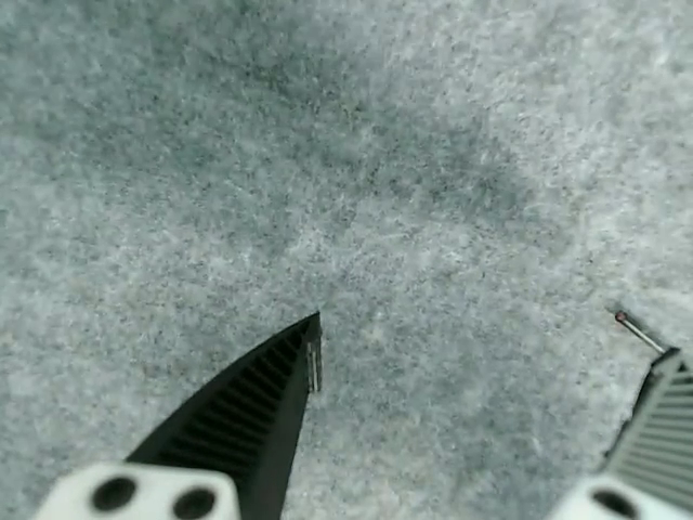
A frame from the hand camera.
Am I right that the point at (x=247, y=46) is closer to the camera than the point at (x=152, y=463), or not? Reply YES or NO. NO.
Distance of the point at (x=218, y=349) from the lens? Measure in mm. 150 millimetres.
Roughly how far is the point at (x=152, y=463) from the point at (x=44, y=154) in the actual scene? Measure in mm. 99 millimetres.
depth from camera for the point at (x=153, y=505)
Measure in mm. 69 millimetres.
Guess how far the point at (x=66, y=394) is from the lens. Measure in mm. 154 millimetres.
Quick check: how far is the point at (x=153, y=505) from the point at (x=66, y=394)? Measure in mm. 105 millimetres.
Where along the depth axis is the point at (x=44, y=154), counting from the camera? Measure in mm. 136 millimetres.
